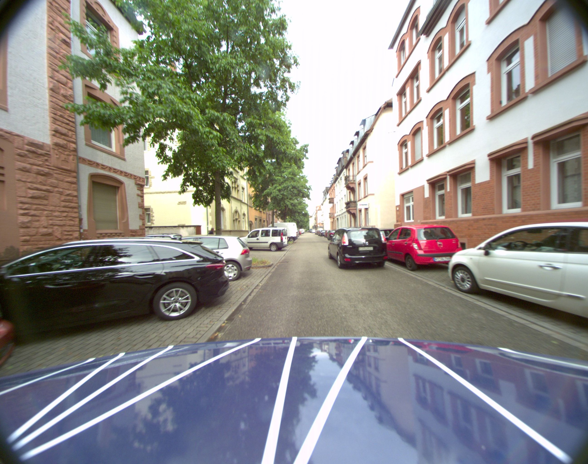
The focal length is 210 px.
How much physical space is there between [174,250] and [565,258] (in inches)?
249

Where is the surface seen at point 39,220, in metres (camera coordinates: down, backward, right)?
(-0.43, -6.23, -7.71)

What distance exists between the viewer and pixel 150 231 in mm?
15666

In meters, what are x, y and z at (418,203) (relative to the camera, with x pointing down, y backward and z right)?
(-1.85, -12.36, 7.38)

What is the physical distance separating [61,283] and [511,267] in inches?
277

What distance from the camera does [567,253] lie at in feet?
9.32

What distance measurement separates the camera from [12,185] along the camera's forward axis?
222 inches

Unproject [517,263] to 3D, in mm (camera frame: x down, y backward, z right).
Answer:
(485, -3411, 3673)

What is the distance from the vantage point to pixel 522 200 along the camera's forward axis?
6395mm

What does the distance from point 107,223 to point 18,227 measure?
3.08m

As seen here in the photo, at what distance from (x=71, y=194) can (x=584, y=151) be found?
14776 millimetres

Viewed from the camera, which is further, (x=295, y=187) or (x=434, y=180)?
(x=295, y=187)

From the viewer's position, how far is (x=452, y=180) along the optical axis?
9.42m

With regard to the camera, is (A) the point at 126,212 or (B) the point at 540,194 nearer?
(B) the point at 540,194

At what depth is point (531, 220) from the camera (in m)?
6.06

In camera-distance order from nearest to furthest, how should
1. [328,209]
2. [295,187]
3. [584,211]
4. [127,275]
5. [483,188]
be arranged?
[127,275] < [584,211] < [483,188] < [295,187] < [328,209]

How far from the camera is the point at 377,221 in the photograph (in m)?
21.6

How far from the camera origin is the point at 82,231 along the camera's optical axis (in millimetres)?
7582

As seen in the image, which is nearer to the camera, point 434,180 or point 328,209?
point 434,180

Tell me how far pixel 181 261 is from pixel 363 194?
2317 centimetres

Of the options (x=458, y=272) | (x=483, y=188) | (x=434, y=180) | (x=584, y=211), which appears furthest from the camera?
(x=434, y=180)

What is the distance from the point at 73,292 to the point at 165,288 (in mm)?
1109

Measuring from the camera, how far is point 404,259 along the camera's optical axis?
711 centimetres
